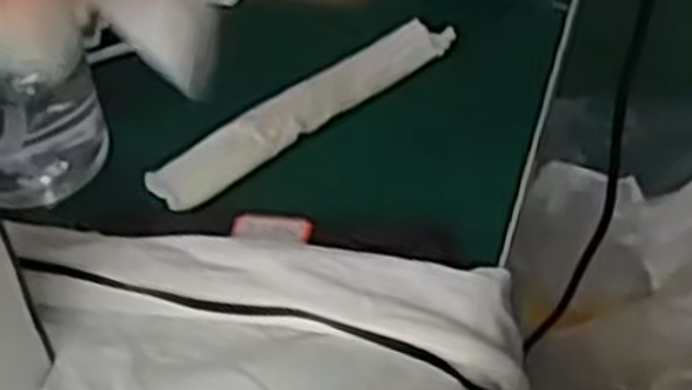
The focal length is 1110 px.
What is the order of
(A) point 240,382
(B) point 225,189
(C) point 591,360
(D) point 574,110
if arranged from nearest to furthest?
(A) point 240,382, (B) point 225,189, (C) point 591,360, (D) point 574,110

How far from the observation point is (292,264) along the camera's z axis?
0.377 meters

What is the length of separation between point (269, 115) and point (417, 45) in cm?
7.4

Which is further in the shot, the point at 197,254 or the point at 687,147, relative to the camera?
the point at 687,147

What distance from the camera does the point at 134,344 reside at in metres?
0.375

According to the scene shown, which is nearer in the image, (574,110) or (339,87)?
(339,87)

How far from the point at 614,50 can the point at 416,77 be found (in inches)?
19.91

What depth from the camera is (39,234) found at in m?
0.397

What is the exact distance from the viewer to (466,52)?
0.479 m

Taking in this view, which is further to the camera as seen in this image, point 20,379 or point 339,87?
point 339,87

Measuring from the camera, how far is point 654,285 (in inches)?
33.83

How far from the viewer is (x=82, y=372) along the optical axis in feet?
1.202

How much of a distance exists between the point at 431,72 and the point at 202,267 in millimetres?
145

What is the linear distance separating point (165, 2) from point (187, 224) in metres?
0.142

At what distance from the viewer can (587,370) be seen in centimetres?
89.9

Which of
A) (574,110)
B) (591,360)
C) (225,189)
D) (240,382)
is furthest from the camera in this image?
(574,110)

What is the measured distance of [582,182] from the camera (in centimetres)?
98.1

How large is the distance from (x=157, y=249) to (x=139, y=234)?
14 mm

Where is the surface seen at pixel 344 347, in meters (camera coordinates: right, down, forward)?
(-0.001, 0.050, 0.364)

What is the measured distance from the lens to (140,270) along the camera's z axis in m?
0.382

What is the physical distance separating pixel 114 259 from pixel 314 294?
7.3 centimetres

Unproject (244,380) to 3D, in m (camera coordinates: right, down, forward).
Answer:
(-0.033, 0.061, 0.361)

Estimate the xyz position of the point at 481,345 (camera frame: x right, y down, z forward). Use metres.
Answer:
(0.045, 0.050, 0.368)
